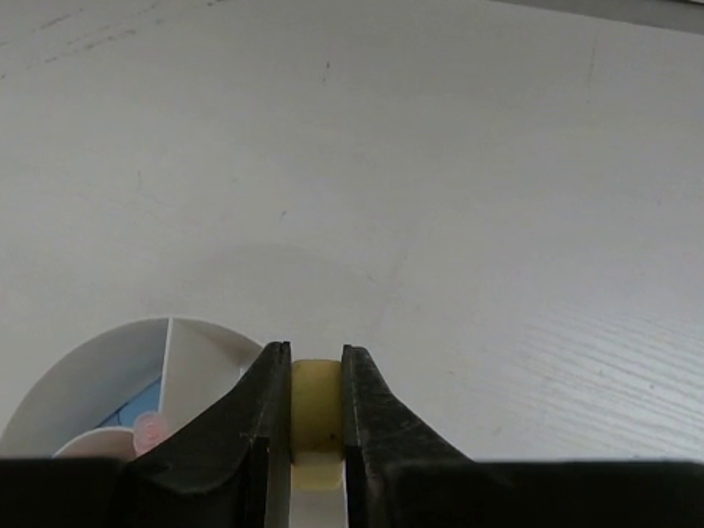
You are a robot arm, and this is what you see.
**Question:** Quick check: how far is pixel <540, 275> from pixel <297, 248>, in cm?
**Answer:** 13 centimeters

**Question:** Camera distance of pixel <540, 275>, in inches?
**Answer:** It's roughly 11 inches from the lens.

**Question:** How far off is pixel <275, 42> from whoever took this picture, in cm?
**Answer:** Somewhere near 37 centimeters.

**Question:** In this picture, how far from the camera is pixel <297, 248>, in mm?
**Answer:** 323 millimeters or so.

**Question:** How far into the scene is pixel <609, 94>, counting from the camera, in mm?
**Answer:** Approximately 312 millimeters.

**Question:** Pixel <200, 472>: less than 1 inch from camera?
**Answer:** no

